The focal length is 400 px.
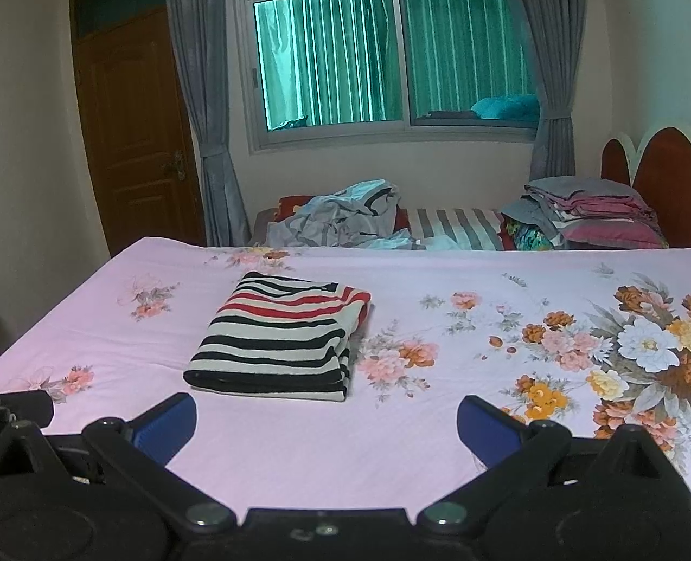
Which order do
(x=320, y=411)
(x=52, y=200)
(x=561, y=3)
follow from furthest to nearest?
(x=52, y=200)
(x=561, y=3)
(x=320, y=411)

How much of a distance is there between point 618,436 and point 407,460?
1.137 ft

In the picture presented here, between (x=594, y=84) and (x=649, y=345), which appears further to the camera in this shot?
(x=594, y=84)

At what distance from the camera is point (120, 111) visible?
6.657 ft

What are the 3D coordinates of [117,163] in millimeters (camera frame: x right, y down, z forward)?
(-1413, -753, 2166)

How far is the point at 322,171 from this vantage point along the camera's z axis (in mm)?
2155

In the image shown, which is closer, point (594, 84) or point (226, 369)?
point (226, 369)

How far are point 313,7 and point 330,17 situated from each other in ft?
0.381

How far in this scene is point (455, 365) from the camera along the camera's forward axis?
52.0 cm

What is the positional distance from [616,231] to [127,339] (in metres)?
1.416

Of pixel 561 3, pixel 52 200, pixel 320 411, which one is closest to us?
pixel 320 411

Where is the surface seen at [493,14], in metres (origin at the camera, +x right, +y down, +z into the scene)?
(0.849, -1.525, 1.818)

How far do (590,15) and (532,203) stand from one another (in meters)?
1.333

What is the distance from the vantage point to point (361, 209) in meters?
1.754

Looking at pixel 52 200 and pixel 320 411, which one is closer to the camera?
pixel 320 411

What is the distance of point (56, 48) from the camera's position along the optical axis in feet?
5.829

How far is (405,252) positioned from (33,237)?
7.081 ft

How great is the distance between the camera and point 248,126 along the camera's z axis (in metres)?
2.108

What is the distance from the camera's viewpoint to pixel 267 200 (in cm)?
224.3

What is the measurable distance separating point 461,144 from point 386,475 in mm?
1989

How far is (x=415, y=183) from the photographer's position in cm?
212.4

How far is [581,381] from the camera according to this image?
1.485 ft

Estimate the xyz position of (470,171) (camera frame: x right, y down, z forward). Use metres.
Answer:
(0.679, -0.599, 2.067)
